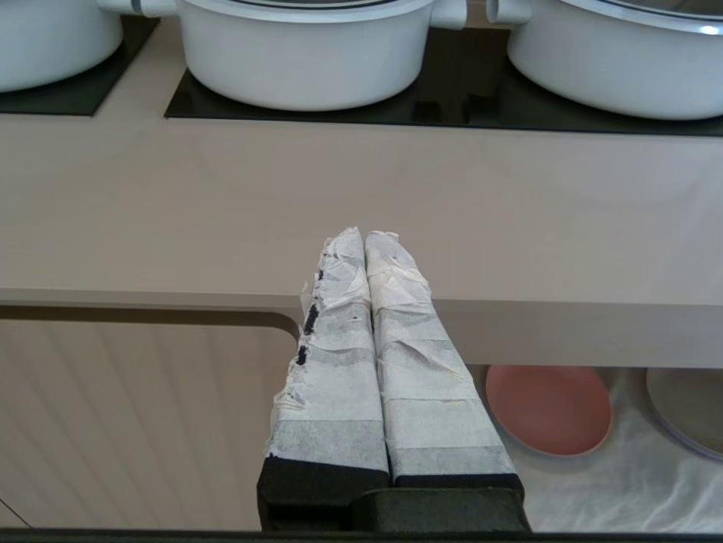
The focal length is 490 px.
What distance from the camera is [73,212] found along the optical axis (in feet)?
1.393

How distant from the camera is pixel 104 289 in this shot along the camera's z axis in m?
0.365

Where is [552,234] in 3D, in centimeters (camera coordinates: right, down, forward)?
(17.2, -3.3, 45.8)

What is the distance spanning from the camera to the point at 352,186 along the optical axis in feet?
1.586

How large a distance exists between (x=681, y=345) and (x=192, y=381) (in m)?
0.436

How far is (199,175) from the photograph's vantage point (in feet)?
1.566

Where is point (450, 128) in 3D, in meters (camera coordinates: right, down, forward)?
(0.103, -0.166, 0.582)

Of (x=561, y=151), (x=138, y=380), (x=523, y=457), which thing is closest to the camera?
(x=138, y=380)

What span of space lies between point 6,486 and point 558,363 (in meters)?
0.678

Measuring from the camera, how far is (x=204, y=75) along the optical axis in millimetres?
582

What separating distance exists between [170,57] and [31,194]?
0.323 m

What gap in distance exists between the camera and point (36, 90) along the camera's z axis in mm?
570

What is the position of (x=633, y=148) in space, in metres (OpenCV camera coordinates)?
(0.307, -0.140, 0.581)

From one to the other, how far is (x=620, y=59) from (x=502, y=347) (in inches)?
15.20

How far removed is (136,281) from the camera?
1.224 feet

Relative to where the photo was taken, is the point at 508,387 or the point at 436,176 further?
the point at 508,387

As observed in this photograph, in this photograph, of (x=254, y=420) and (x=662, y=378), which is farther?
(x=662, y=378)

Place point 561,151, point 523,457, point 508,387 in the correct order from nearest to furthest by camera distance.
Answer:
point 561,151, point 523,457, point 508,387

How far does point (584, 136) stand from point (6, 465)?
0.789 metres

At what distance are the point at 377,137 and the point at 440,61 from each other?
0.235m

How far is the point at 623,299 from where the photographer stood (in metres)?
0.407

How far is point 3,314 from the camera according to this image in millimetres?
374

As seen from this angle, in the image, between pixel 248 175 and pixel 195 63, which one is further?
pixel 195 63
